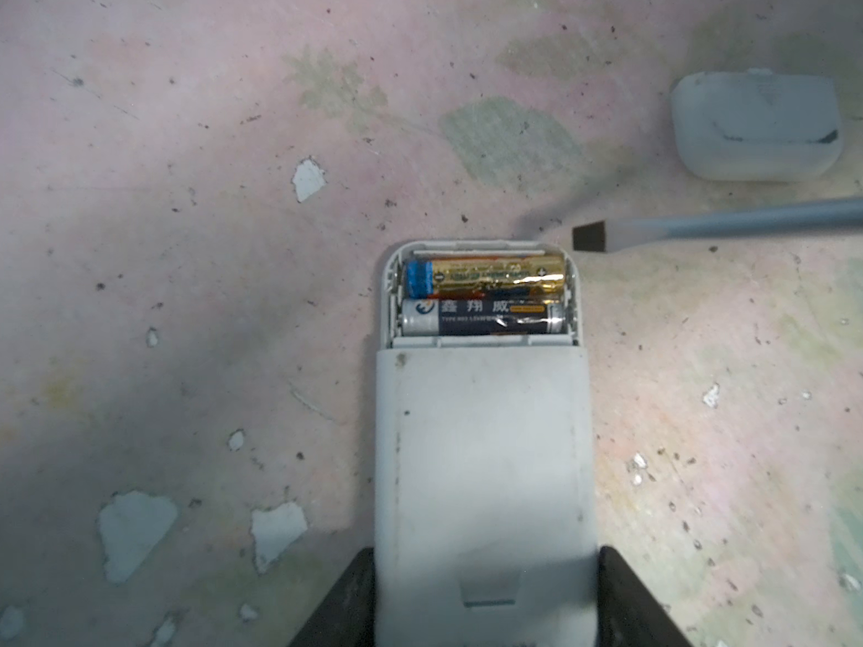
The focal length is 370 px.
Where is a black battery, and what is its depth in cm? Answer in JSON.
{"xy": [464, 316], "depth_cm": 9.8}
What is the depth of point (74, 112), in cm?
11.1
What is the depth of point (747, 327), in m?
0.118
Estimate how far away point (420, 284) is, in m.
0.099
